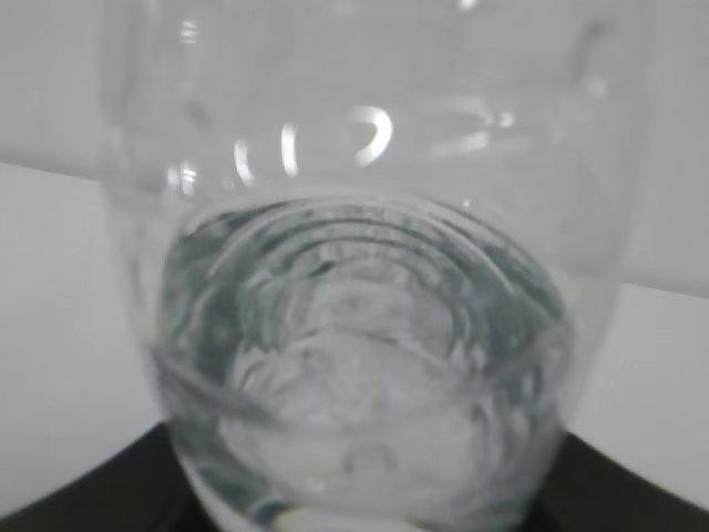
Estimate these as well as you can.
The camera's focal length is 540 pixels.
Point x=596, y=347 closer than point x=57, y=71? Answer yes or no.
Yes
What's the distance from my viewpoint to point x=53, y=292? Use m.
0.384 m
the depth at point x=658, y=185? Use m.
0.431 m
how far away is point x=67, y=318 from the camera in this shot
Use m.
0.362 m
Tell which is farther away: point x=34, y=109 or point x=669, y=235.
Point x=34, y=109
Work out how far point x=669, y=235 is from point x=57, y=71. Use m.
0.556 m
